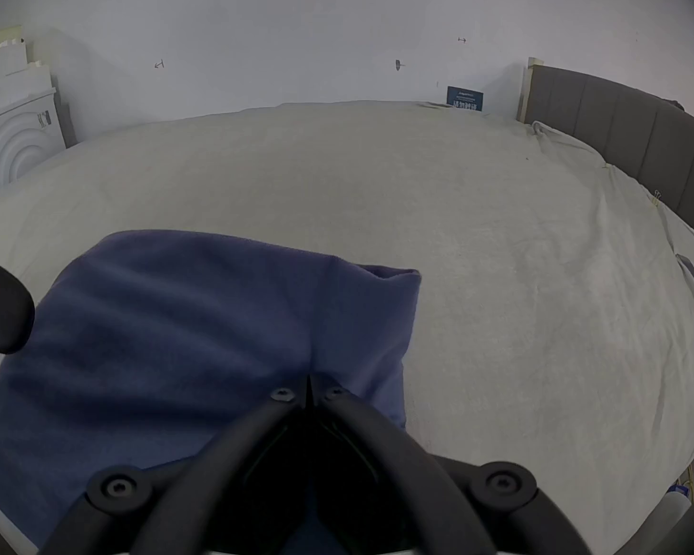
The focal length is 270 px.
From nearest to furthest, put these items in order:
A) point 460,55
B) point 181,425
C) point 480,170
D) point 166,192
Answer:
point 181,425 < point 166,192 < point 480,170 < point 460,55

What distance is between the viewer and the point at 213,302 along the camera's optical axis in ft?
0.379

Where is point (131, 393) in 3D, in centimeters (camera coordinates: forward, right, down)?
(9.2, -9.8, 5.7)

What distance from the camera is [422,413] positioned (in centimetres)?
12.6

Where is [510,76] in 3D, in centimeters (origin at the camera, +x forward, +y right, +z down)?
(83.4, 76.0, -84.9)

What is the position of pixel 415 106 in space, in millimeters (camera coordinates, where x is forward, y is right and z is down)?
(813, 259, -591)

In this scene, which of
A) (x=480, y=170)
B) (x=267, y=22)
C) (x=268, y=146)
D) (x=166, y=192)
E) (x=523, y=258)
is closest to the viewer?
(x=523, y=258)

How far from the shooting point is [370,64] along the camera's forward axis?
32.14 inches

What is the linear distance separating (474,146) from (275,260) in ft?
1.673

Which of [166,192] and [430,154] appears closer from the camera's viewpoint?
[166,192]

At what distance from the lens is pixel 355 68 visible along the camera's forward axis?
825mm

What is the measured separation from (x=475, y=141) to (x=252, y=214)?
50.8 centimetres

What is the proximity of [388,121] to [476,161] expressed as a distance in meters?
0.270

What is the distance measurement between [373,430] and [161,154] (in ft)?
1.767

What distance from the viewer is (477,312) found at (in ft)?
0.576

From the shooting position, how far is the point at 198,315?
11.1 centimetres

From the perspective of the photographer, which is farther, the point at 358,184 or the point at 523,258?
the point at 358,184

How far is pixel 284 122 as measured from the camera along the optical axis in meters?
0.542

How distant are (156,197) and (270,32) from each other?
91.5cm

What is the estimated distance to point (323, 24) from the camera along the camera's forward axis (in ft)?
2.268

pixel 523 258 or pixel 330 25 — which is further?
pixel 330 25

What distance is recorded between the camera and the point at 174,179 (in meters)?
0.296

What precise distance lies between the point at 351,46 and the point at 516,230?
37.93 inches
